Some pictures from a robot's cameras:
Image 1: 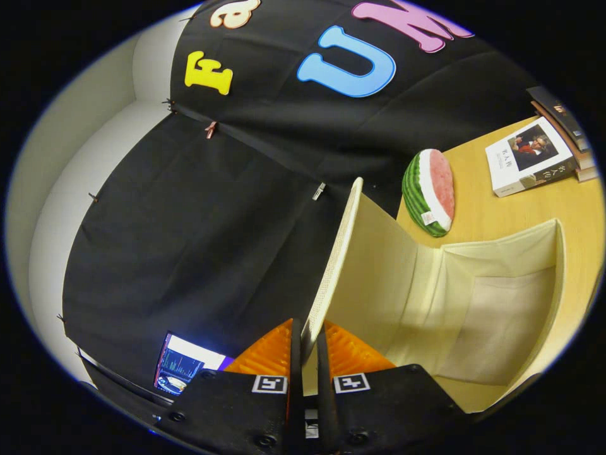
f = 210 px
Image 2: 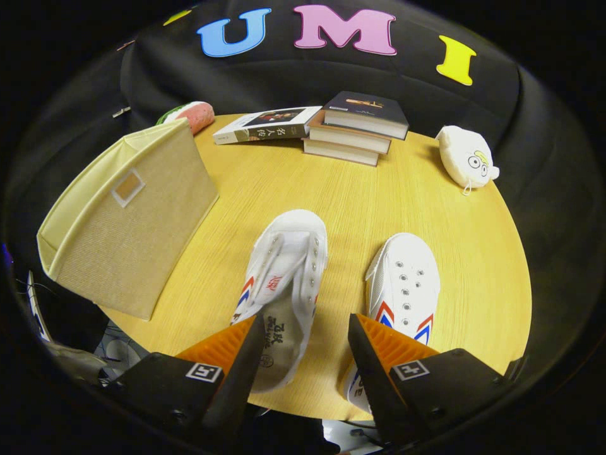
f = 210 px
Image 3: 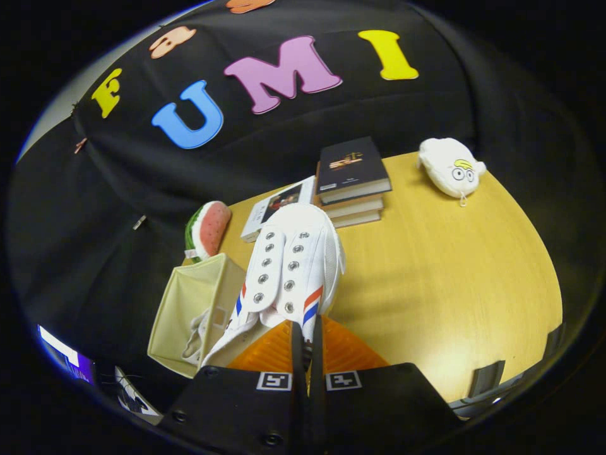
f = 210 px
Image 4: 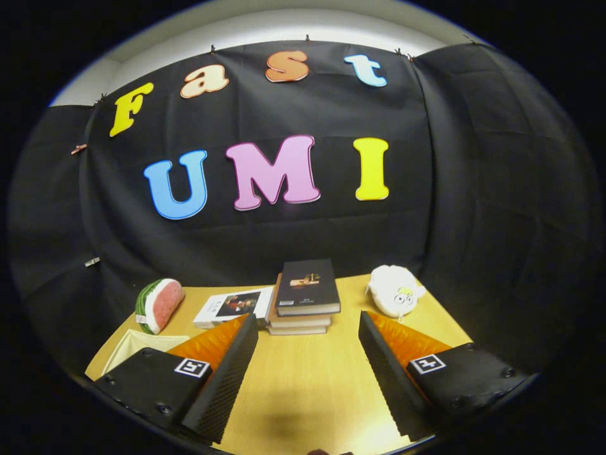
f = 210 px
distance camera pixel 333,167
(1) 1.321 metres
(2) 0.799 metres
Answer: (2)
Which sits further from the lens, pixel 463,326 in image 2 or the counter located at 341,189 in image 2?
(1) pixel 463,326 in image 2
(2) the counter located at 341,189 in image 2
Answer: (2)
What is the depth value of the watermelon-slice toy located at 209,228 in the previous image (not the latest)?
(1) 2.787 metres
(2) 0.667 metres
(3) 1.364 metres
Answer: (2)
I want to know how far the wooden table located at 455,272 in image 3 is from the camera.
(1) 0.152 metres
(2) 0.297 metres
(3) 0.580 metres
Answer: (2)
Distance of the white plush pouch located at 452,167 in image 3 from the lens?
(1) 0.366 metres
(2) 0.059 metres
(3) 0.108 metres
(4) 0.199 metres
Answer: (1)
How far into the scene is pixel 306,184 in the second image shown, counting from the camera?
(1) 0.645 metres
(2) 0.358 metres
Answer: (2)
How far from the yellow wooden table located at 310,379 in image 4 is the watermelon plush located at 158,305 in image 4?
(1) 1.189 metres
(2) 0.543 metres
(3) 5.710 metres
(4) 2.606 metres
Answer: (2)
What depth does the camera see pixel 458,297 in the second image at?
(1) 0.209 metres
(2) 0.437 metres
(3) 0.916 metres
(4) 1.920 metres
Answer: (1)
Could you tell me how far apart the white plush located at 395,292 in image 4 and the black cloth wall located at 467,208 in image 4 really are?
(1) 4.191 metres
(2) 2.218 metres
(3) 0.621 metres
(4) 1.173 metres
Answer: (3)
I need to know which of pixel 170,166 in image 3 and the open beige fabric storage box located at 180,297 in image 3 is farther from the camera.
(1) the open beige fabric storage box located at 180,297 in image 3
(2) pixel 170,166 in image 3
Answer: (2)
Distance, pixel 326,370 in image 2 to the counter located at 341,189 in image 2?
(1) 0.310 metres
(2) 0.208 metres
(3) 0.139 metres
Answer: (1)
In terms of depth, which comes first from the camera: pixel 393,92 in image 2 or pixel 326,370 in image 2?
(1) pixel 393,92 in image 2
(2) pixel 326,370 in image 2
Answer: (2)
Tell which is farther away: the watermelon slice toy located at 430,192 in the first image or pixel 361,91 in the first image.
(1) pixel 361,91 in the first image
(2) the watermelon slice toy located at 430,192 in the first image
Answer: (1)
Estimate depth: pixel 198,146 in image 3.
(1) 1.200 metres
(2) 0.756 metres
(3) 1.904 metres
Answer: (2)
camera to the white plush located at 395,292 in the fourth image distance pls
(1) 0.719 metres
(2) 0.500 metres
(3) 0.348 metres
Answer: (2)
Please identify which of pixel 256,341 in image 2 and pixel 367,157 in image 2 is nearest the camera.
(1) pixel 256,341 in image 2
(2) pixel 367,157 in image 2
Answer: (1)
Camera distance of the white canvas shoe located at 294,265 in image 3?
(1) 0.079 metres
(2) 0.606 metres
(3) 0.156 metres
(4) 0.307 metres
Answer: (3)
